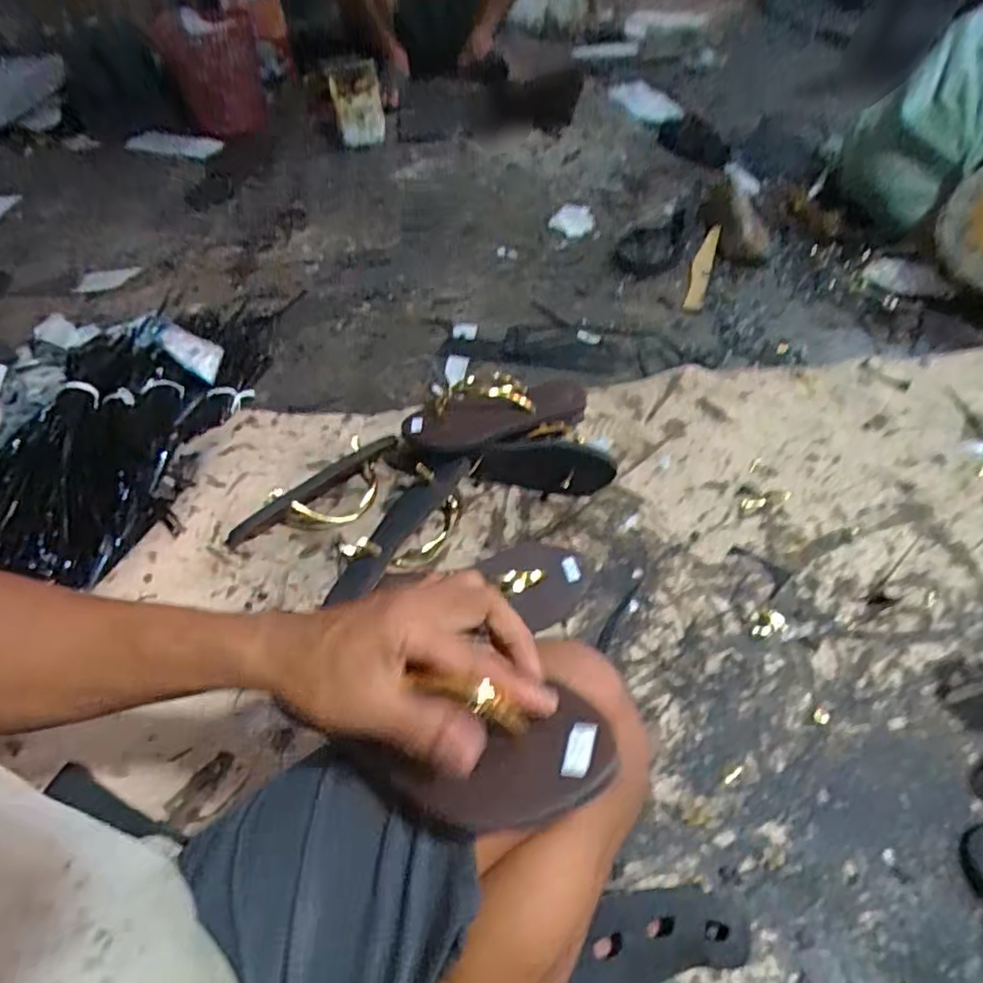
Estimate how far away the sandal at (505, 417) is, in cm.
79.9
